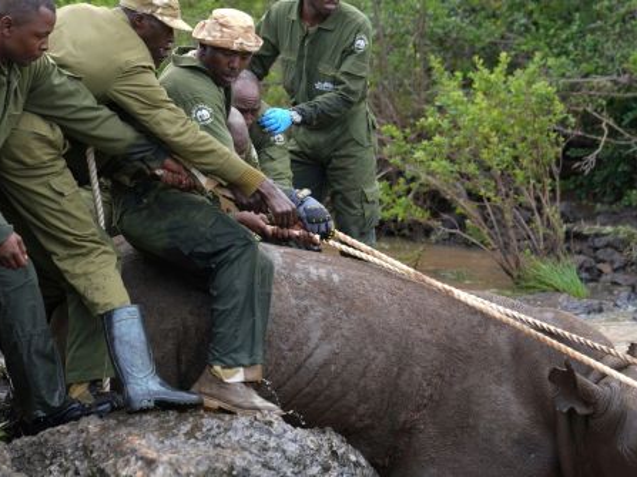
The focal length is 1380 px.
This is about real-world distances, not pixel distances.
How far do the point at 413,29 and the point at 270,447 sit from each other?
13135 mm

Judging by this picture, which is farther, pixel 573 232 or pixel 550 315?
pixel 573 232

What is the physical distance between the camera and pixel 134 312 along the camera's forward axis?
6.07 metres

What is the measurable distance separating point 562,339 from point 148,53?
2.49 metres

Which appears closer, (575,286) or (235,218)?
(235,218)

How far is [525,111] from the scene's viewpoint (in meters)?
14.6

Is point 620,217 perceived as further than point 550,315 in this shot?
Yes

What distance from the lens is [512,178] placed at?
49.5ft

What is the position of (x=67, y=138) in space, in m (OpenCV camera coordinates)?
(-1.15, -0.46, 6.31)

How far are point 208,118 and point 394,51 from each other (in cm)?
1172

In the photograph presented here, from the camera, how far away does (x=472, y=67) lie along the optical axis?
18.6m

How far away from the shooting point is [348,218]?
10.4 m

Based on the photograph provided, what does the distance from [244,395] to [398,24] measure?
12.6m

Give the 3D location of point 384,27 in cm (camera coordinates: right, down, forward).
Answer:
(86, -278, 1817)

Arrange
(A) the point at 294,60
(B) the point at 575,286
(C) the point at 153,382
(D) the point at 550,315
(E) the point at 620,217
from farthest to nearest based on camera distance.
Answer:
(E) the point at 620,217, (B) the point at 575,286, (A) the point at 294,60, (D) the point at 550,315, (C) the point at 153,382

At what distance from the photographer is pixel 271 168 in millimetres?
9133

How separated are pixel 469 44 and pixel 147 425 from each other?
13657mm

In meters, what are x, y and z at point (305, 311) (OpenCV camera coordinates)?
(-0.06, 0.36, 6.75)

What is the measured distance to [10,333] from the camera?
5.99 meters

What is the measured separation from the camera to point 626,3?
17189mm

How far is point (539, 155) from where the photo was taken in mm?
14814

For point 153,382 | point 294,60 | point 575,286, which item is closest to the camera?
point 153,382

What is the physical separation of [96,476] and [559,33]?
544 inches
